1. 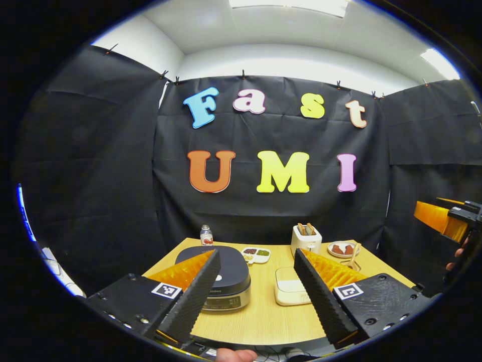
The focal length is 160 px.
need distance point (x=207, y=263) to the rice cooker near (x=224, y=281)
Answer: Around 0.27 metres.
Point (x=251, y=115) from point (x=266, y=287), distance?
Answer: Roughly 1.11 metres in a straight line.
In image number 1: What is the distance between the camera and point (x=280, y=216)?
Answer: 0.99 metres.
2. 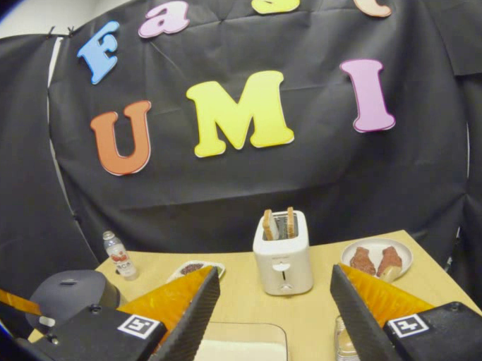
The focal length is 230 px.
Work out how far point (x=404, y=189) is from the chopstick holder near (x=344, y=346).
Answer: Estimated: 0.73 metres.
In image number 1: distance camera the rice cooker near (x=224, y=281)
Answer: Close to 0.31 metres.
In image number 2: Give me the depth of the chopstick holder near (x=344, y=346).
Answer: The chopstick holder near (x=344, y=346) sits about 0.24 metres away.
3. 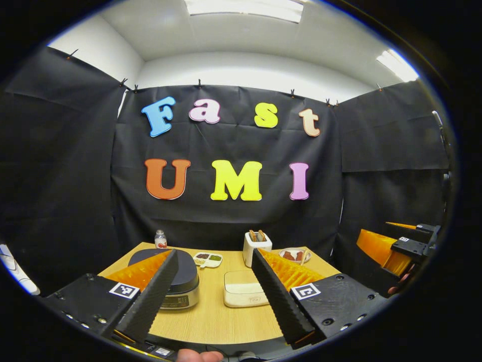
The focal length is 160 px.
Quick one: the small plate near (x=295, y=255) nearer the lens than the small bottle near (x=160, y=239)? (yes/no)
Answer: No
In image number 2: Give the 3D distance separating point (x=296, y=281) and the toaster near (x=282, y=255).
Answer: Close to 0.09 metres.
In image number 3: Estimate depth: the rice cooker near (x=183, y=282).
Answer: I'd estimate 0.31 metres.
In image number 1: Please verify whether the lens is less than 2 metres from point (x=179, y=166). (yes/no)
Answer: Yes
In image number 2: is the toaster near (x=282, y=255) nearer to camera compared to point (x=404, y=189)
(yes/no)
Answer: Yes
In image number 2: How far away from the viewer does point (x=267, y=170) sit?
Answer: About 0.80 metres.
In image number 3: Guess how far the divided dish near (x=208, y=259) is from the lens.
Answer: Close to 0.76 metres.
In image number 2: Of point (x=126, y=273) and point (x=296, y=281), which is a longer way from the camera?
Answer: Looks like point (x=126, y=273).
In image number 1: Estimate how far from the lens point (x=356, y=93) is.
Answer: Roughly 0.82 metres from the viewpoint.
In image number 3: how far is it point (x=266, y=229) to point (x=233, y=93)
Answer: Roughly 1.17 metres in a straight line.
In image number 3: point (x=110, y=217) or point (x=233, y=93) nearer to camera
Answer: Point (x=110, y=217), it seems.
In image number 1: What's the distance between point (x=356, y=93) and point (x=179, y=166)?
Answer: 1.46 metres
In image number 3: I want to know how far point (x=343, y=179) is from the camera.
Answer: Its depth is about 1.07 metres.
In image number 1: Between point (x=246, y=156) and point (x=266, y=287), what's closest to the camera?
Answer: Point (x=266, y=287) sits closer.
